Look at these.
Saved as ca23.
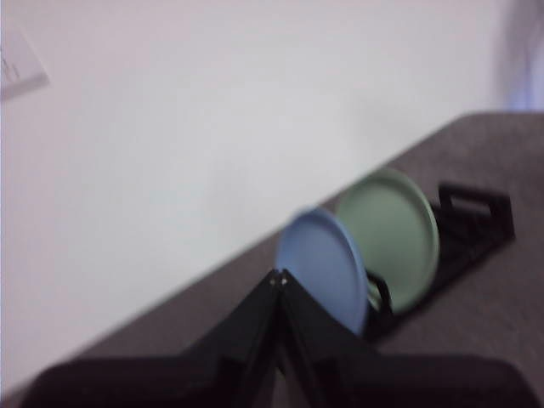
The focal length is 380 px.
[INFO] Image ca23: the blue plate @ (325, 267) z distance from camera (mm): 514
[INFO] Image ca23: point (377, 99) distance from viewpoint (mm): 960
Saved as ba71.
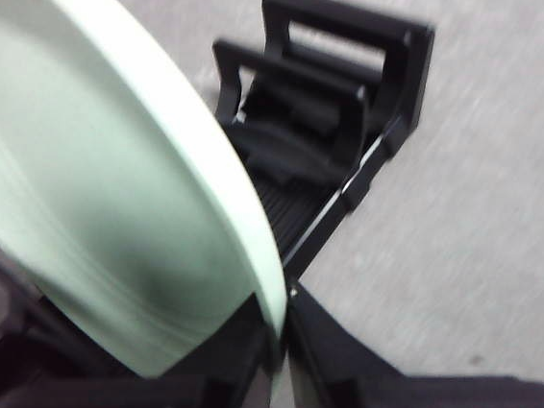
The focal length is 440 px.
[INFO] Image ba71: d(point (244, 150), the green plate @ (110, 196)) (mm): 156
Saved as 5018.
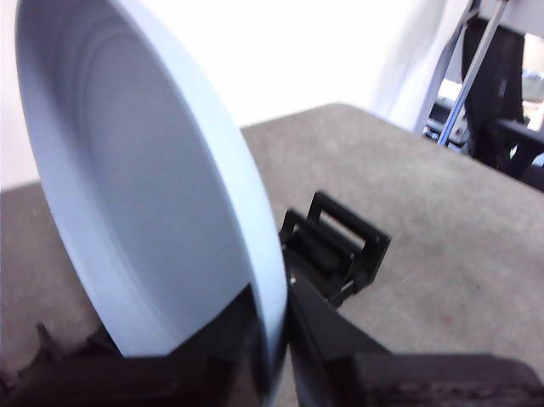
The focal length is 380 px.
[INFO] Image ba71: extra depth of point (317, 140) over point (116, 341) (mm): 96
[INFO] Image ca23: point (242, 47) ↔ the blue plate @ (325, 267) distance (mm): 485
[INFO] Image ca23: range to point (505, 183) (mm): 731
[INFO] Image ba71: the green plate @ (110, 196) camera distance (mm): 144
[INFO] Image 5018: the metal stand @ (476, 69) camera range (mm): 1106
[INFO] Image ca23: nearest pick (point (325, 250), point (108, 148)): point (325, 250)
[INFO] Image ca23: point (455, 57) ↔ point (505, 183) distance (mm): 492
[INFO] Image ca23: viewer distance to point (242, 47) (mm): 763
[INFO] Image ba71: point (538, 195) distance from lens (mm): 256
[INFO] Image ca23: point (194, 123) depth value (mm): 747
